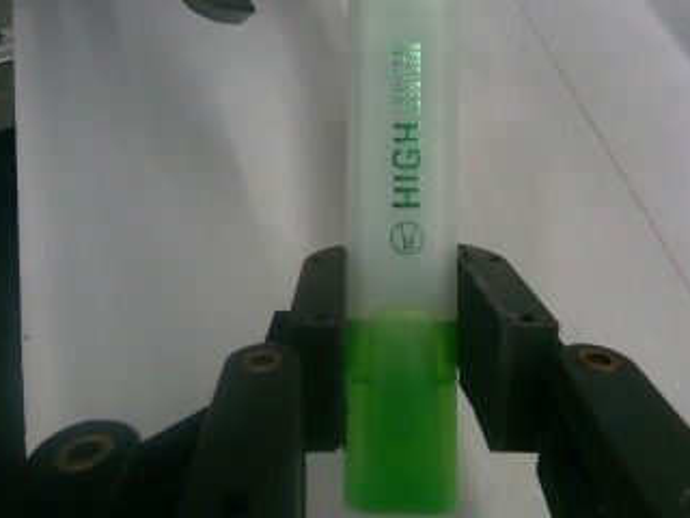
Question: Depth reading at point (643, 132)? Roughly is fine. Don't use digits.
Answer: sixteen centimetres

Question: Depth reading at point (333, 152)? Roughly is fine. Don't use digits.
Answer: sixteen centimetres

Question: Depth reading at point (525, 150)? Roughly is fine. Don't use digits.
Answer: sixteen centimetres

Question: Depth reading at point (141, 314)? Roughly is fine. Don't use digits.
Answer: fifteen centimetres

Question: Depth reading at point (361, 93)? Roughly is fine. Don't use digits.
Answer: nine centimetres

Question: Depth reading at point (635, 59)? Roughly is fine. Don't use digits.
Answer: seventeen centimetres

